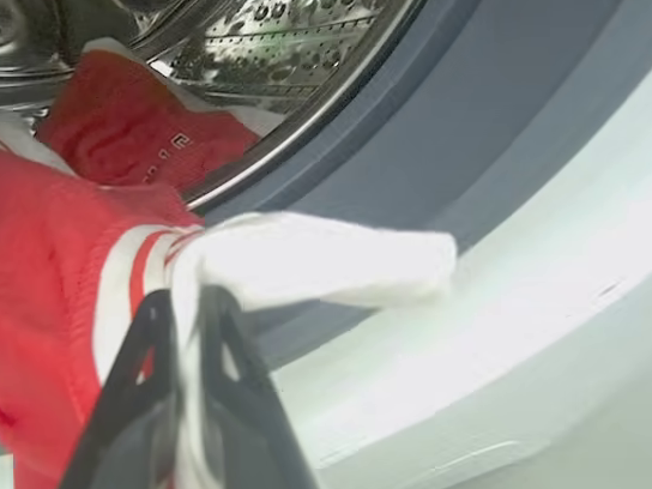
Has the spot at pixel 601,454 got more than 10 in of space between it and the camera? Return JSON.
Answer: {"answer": true}
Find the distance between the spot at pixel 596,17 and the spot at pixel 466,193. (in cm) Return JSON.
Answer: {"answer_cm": 5.7}
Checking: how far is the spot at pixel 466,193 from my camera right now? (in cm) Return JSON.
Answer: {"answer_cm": 19.8}
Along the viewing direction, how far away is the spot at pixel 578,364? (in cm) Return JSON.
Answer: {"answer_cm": 32.0}
